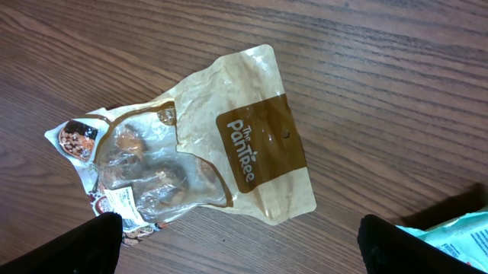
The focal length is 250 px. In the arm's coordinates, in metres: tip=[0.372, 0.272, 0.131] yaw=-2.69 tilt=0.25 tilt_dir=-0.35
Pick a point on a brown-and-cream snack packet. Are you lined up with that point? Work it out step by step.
Brown-and-cream snack packet: pixel (219, 160)
Spot straight below the gripper: (267, 142)
Error right in the picture ~ -0.038 m
Error up in the picture ~ -0.014 m
Picture right, in the arm's axes = (cos(yaw), sin(yaw)) = (cos(-2.69), sin(-2.69)) = (-0.900, -0.436)
Picture up, in the arm's axes = (-sin(yaw), cos(yaw)) = (0.436, -0.900)
Move = error right * picture right + error up * picture up = -0.038 * (-0.900, -0.436) + (-0.014) * (0.436, -0.900) = (0.028, 0.029) m
Target = tip + move = (0.372, 0.272) + (0.028, 0.029) = (0.400, 0.301) m
Distance to move = sqrt(0.028**2 + 0.029**2) = 0.040 m
Lined up (within 0.02 m)? 0.040 >= 0.02, so no
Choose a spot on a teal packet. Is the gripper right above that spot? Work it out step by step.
Teal packet: pixel (458, 236)
Spot straight below the gripper: (267, 142)
Error right in the picture ~ 0.148 m
Error up in the picture ~ -0.062 m
Picture right, in the arm's axes = (cos(yaw), sin(yaw)) = (cos(-2.69), sin(-2.69)) = (-0.900, -0.436)
Picture up, in the arm's axes = (-sin(yaw), cos(yaw)) = (0.436, -0.900)
Move = error right * picture right + error up * picture up = 0.148 * (-0.900, -0.436) + (-0.062) * (0.436, -0.900) = (-0.160, -0.009) m
Target = tip + move = (0.372, 0.272) + (-0.160, -0.009) = (0.212, 0.263) m
Distance to move = sqrt((-0.160)**2 + (-0.009)**2) = 0.160 m
Lined up (within 0.02 m)? 0.160 >= 0.02, so no
